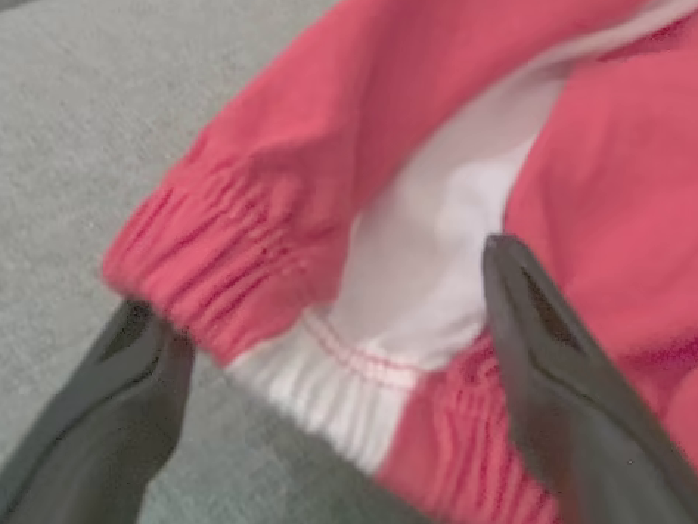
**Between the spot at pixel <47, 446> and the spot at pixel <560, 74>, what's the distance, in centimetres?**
11.1 cm

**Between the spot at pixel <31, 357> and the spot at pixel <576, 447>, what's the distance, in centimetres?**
9.9 cm

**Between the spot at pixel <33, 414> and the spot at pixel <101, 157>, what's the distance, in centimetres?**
6.7 cm

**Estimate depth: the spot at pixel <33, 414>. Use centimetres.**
12.7 cm

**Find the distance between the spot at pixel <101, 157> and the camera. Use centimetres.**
17.0 cm

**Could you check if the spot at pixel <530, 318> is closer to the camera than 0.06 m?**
no

